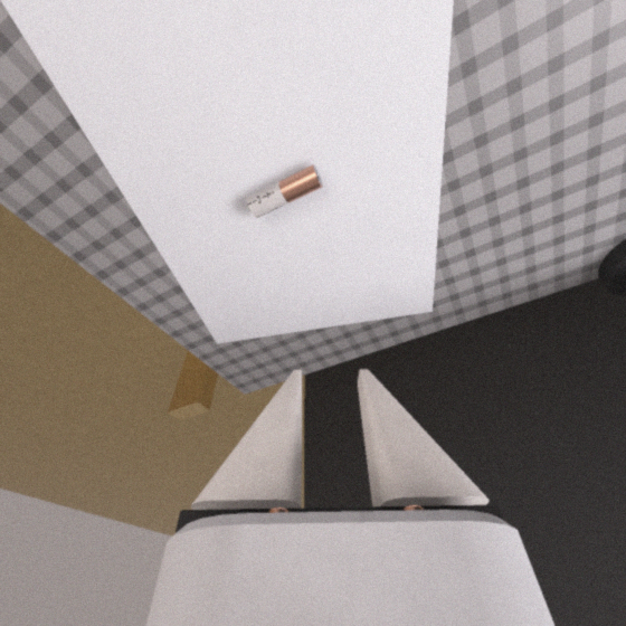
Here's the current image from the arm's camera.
Input: How far off is the battery at column 285, row 191 from whoever took this picture?
[A] 6.4cm
[B] 30.0cm
[C] 13.8cm
Output: B
Input: If I drew a straight line from the battery at column 285, row 191 to the spot at pixel column 408, row 220, how long would it be?
[A] 6.5cm
[B] 13.2cm
Output: B
Input: Which is farther out, the spot at pixel column 530, row 347 or the spot at pixel column 349, row 205?
[A] the spot at pixel column 349, row 205
[B] the spot at pixel column 530, row 347
Output: B
